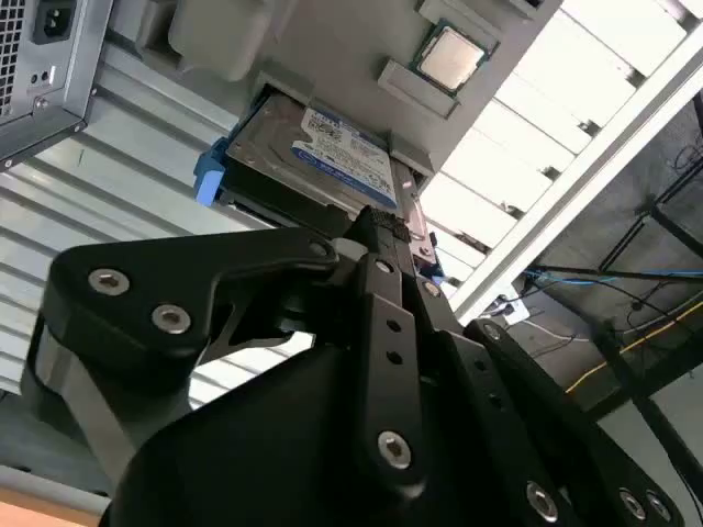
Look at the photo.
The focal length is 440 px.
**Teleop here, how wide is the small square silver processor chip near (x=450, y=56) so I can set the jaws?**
3.6 centimeters

